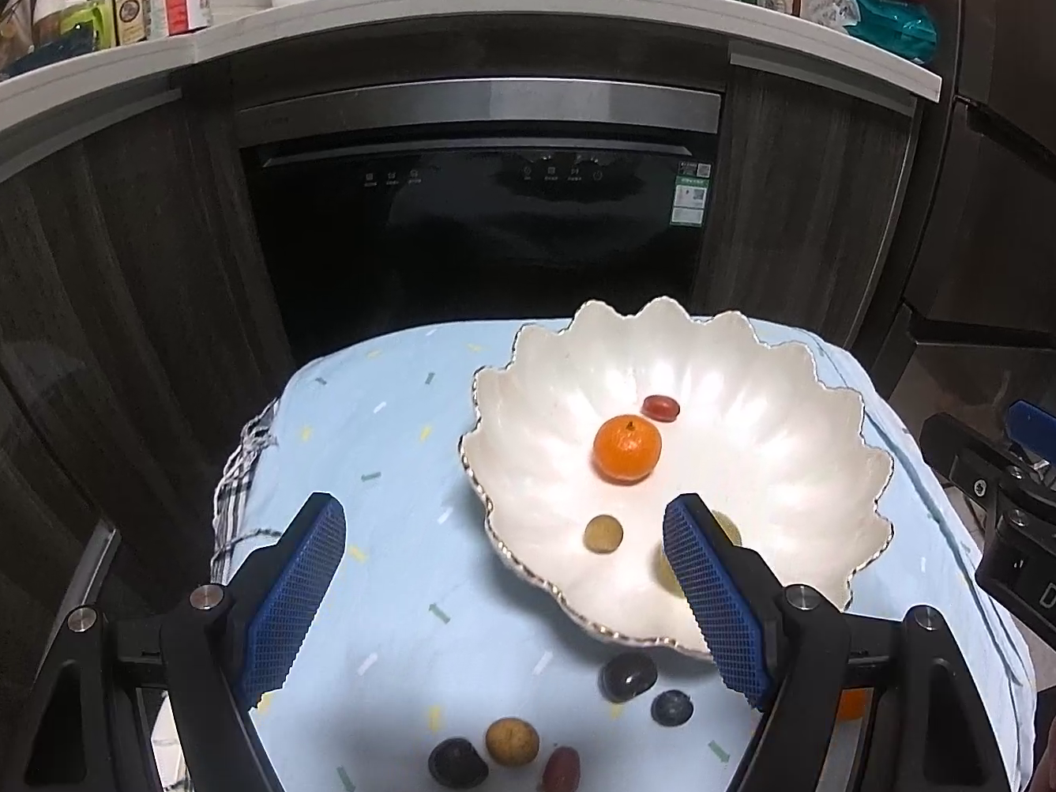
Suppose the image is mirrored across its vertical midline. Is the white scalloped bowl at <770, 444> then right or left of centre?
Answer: Left
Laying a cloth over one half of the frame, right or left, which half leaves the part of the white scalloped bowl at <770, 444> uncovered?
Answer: Left
